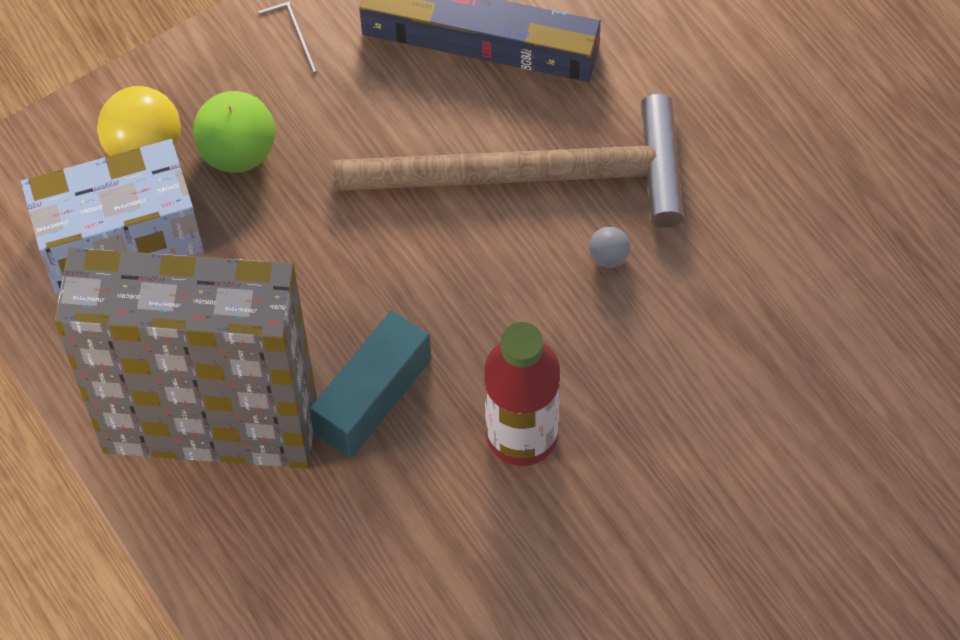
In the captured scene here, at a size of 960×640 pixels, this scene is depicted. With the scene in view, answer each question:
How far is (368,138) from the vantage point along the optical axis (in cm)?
204.9

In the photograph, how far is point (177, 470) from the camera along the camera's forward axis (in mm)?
1916

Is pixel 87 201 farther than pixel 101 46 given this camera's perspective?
No

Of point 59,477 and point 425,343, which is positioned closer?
point 425,343

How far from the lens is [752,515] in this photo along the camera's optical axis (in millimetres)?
1891

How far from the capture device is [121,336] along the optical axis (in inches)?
68.34

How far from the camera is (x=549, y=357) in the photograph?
181.3cm

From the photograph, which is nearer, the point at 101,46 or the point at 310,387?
the point at 310,387

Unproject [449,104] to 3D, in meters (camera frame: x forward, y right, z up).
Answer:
(2.063, -0.025, 0.178)

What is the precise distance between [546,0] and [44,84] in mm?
1207

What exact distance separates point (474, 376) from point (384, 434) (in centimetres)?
8.5

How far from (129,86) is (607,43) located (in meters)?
0.40

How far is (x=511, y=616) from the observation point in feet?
6.09

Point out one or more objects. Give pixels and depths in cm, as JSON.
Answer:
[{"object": "hammer", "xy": [542, 166], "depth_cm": 200.7}, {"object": "block", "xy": [371, 384], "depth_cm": 189.6}]

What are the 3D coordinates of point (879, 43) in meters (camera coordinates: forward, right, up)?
(2.084, 0.334, 0.231)

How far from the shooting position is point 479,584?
6.134 ft

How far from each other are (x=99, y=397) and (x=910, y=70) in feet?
2.40

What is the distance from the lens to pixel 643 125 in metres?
2.03
